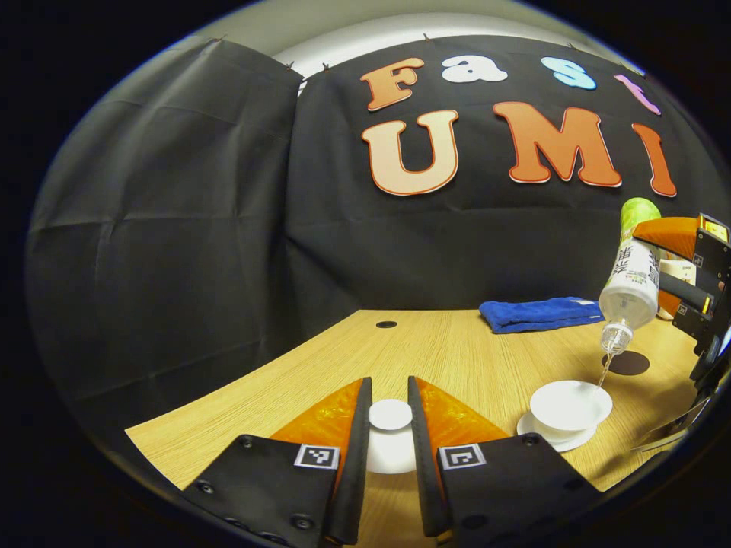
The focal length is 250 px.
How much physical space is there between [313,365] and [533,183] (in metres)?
0.757

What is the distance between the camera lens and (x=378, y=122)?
0.724m

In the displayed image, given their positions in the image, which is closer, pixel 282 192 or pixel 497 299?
pixel 497 299

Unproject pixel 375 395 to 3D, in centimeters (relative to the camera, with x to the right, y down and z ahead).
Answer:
(1.1, 19.7, 30.8)

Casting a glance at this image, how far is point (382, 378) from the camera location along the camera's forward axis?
14.20 inches

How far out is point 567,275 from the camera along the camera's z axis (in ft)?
1.711

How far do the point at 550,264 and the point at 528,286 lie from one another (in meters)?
0.101

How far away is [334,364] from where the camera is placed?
0.425 m

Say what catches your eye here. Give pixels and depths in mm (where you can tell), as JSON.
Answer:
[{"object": "white teacup lid", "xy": [390, 417], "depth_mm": 98}, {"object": "wooden table", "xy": [432, 350], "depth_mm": 466}, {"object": "clear water bottle", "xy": [632, 282]}, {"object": "open white teacup", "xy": [570, 402]}, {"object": "folded blue towel", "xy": [542, 313], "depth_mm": 474}, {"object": "round brown coaster", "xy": [628, 363]}]

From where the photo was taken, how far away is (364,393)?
0.398ft

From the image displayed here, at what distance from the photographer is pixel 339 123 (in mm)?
777

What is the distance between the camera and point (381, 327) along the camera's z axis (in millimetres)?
643

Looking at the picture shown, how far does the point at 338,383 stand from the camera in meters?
0.349

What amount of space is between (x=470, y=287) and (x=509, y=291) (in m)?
0.122

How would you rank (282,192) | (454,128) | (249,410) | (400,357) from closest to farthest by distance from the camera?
1. (249,410)
2. (400,357)
3. (454,128)
4. (282,192)

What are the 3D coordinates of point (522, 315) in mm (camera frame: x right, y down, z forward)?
(373, 113, 487)

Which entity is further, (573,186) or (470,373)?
(573,186)

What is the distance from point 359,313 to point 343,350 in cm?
32.3
